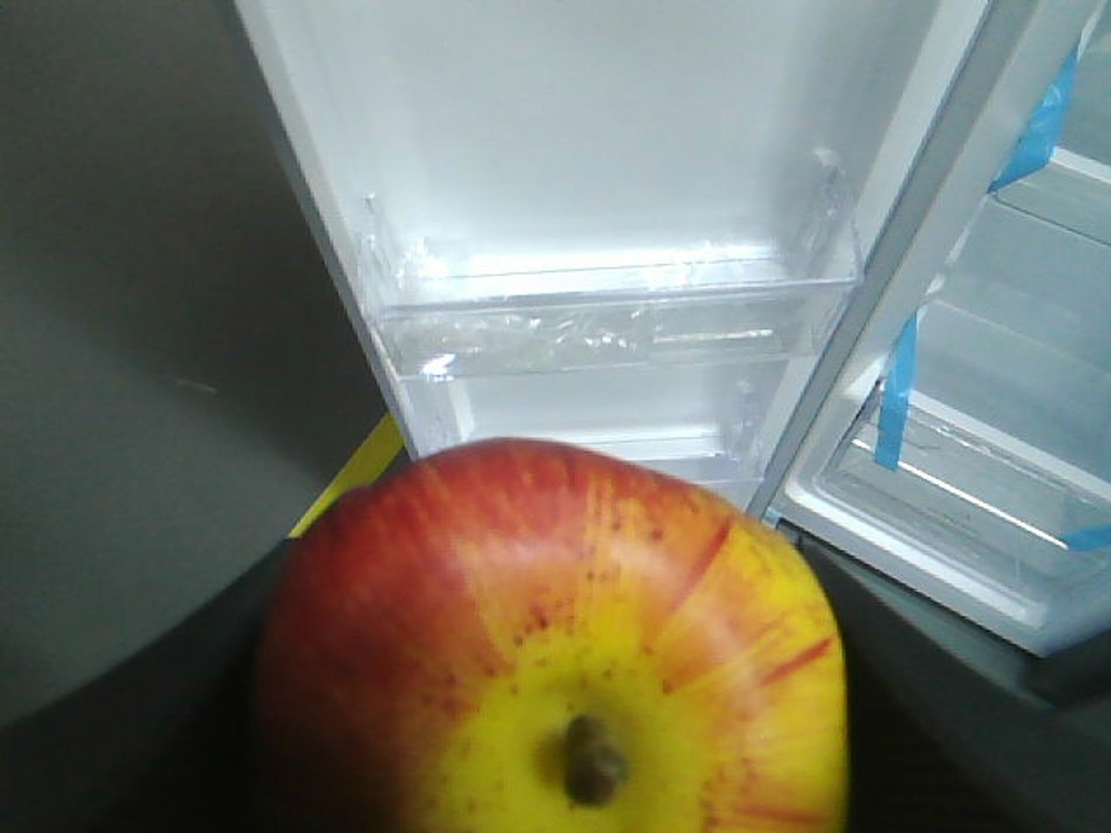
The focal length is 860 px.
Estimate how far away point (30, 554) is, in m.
1.215
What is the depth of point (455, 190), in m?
0.502
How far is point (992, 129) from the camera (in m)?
0.487
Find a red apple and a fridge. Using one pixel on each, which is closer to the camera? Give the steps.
Red apple: at (526, 634), depth ≈ 8.6 cm
Fridge: at (769, 252), depth ≈ 54.5 cm
Comparison: 8.6 < 54.5
Closer to the camera: red apple
